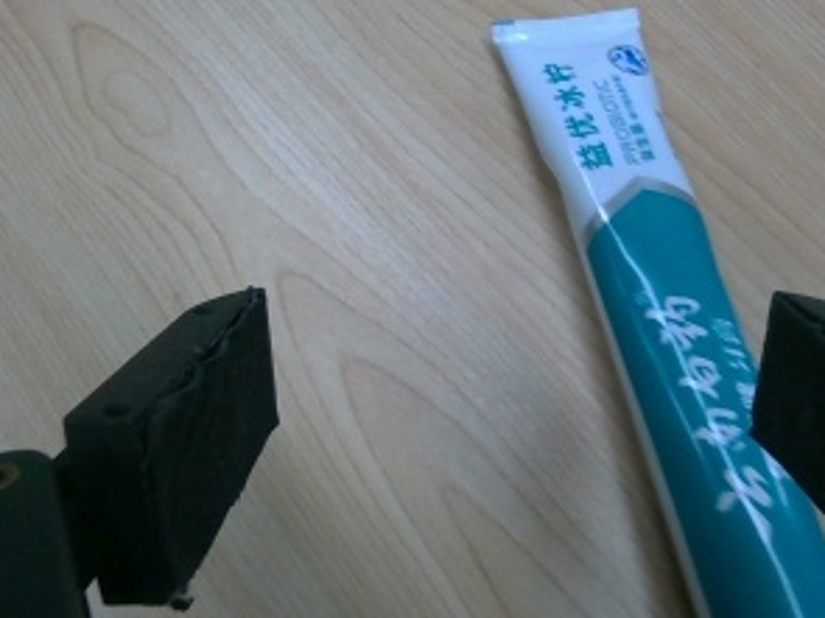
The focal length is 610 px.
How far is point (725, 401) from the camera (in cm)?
13.2
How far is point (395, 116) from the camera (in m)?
0.18
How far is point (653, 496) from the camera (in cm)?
14.9
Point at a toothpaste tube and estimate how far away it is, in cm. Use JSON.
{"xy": [759, 569], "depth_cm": 12.0}
